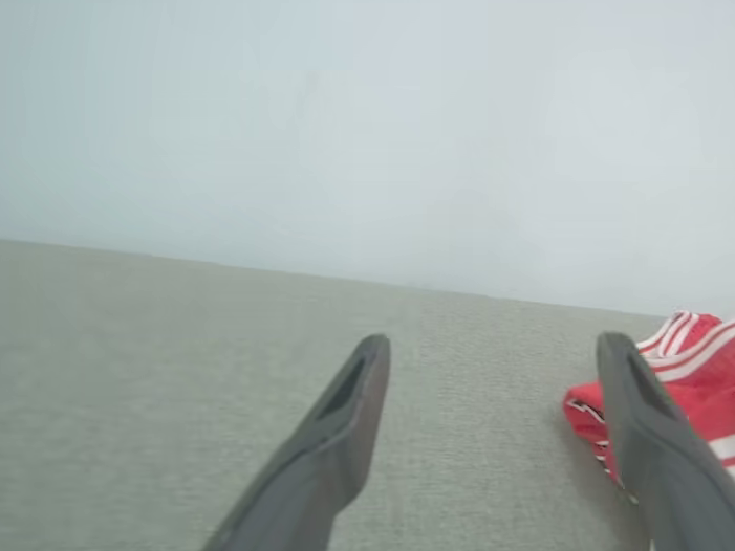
> Please report the distance between the lens and pixel column 664, row 64.
About 51.6 cm.
> Need depth of pixel column 439, row 203 from the camera.
About 57.9 cm.
> does pixel column 507, row 378 sit further than 20 cm away from the lens
Yep.
> What is the direct line distance between pixel column 664, row 64 and pixel column 439, row 203?
About 28.5 cm.
> What's the as-the-crow-flies distance from pixel column 507, row 378 to pixel column 672, row 355?
About 10.6 cm.
